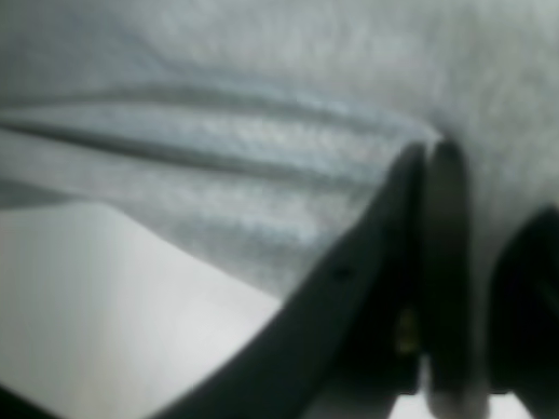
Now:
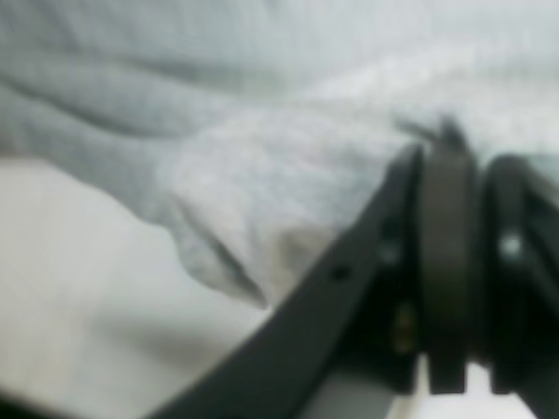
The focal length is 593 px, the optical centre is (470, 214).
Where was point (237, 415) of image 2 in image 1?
on the gripper
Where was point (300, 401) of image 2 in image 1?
on the gripper
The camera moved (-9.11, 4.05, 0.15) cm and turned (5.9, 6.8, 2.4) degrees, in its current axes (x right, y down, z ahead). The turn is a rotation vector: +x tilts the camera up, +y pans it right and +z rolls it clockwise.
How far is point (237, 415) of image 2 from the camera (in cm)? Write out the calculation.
Match in image 1: it moves with the camera, so can't triangulate
Estimated depth ~ 6.0 cm
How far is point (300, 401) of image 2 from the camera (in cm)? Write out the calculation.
Match in image 1: it moves with the camera, so can't triangulate
Estimated depth ~ 6.2 cm
